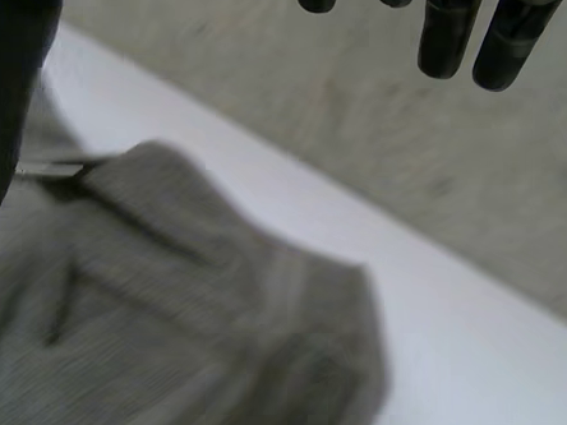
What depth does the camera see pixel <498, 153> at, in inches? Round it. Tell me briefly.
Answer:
The distance from the camera to pixel <498, 153> is 24 inches.
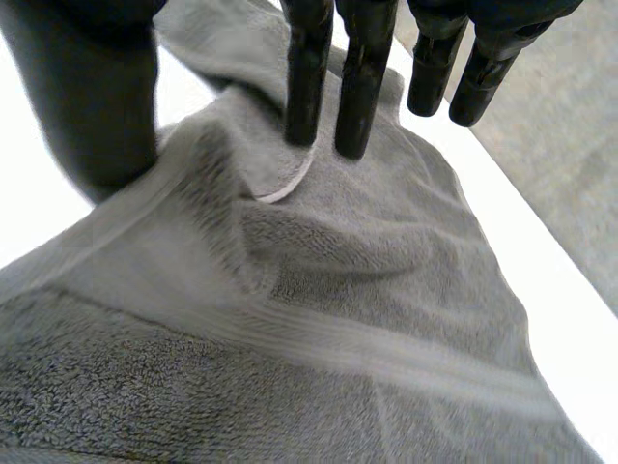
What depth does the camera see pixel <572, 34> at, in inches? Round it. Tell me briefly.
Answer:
The distance from the camera to pixel <572, 34> is 24 inches.
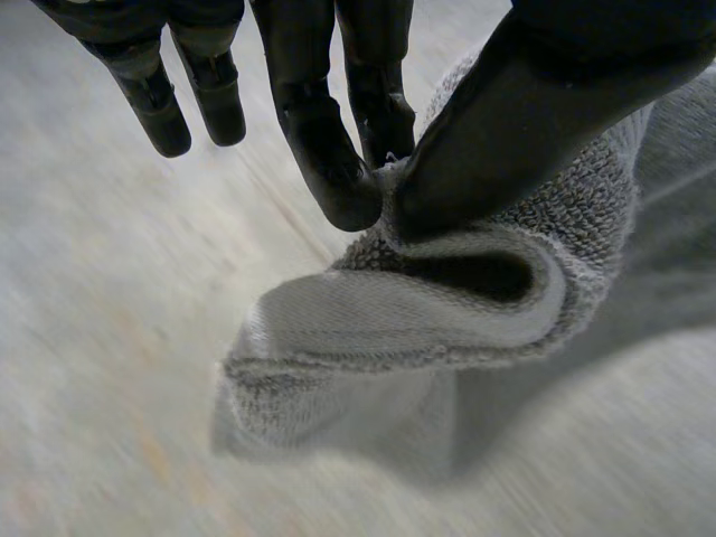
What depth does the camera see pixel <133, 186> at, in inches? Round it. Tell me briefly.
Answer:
The distance from the camera to pixel <133, 186> is 30 inches.
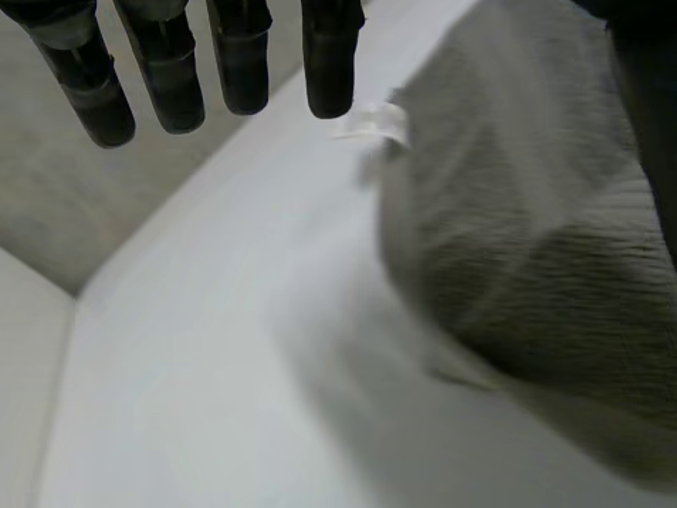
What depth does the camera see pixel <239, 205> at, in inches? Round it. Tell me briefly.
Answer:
The distance from the camera to pixel <239, 205> is 19 inches.
